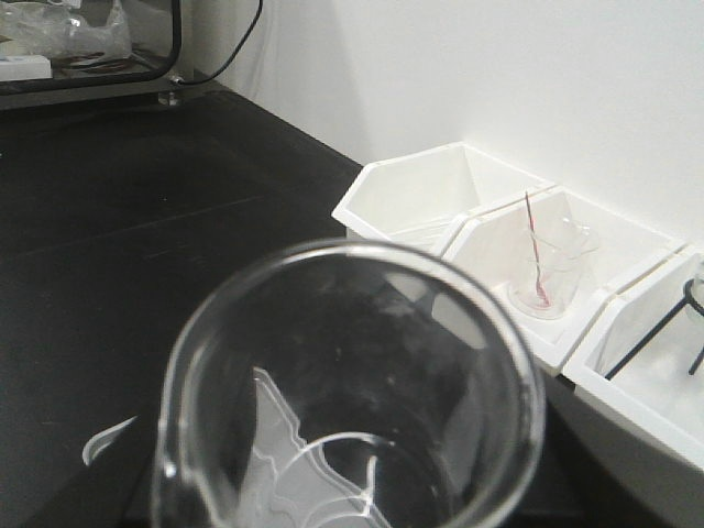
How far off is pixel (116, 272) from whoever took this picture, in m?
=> 0.608 meters.
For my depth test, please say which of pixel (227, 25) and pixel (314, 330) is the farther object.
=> Pixel (227, 25).
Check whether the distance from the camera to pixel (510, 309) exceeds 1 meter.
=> No.
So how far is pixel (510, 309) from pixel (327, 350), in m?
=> 0.552 meters.
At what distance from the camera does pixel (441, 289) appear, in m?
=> 0.105 meters.
